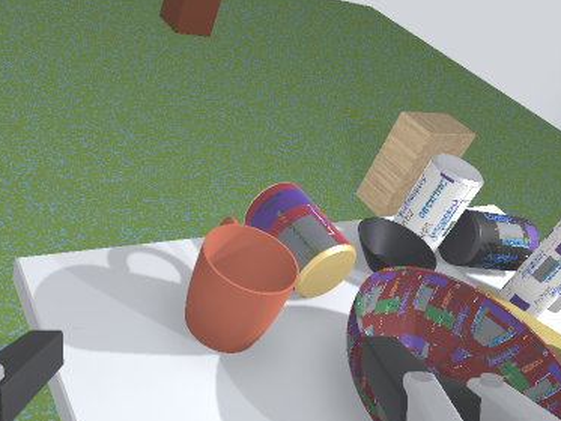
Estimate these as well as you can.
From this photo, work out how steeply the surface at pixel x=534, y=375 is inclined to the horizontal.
Approx. 72°

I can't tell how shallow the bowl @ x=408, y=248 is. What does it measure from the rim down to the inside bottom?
Approx. 1.4 inches

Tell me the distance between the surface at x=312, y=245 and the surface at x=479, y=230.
Approx. 10.5 inches

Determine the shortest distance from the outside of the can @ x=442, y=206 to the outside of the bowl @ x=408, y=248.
Approx. 0.3 inches

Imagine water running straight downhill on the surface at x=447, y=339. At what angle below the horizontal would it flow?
Approx. 54°

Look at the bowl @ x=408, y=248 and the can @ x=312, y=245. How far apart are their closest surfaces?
Approx. 1.8 inches

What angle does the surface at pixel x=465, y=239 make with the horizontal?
Approx. 90°

